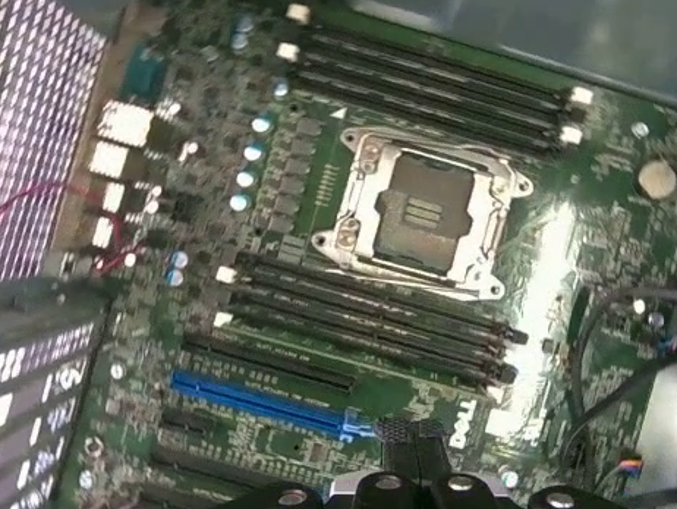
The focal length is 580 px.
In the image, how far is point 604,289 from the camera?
29.9 cm

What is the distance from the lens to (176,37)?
0.990ft

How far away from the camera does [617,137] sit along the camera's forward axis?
296 millimetres

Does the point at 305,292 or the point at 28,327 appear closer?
the point at 28,327

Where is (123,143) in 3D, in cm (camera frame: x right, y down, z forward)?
(-10.2, -5.4, 28.1)

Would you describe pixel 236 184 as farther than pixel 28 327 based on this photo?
Yes

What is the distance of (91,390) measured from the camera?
12.40 inches

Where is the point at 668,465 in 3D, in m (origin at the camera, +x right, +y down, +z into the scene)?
(0.186, 0.119, 0.314)

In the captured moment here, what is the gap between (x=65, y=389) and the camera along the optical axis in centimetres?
29.1

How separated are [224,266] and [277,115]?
3.28 inches

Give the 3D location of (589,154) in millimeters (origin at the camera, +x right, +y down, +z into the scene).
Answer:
(135, -53, 297)

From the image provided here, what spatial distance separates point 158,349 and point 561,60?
25.7 cm

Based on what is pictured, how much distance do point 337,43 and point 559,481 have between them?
25.9 cm

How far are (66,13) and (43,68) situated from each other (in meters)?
0.024

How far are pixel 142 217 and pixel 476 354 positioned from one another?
0.188 meters

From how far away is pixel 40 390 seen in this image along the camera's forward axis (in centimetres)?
26.6

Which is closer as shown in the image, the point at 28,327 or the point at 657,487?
the point at 28,327

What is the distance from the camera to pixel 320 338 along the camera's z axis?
1.006ft

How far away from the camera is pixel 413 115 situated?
11.73 inches

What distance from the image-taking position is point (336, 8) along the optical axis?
0.984 ft
